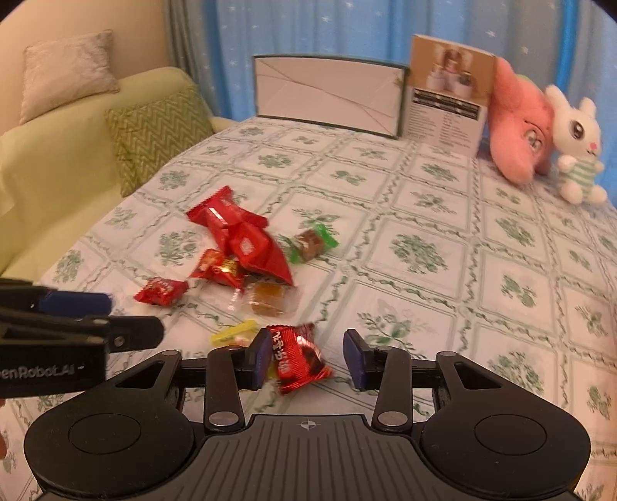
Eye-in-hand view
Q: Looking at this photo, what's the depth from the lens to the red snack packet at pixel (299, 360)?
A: 144 mm
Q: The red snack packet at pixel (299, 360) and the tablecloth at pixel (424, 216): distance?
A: 204 mm
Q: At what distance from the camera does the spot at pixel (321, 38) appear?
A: 681 mm
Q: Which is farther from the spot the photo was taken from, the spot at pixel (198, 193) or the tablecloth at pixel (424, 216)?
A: the spot at pixel (198, 193)
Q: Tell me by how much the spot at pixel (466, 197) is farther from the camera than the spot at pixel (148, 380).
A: 228 mm
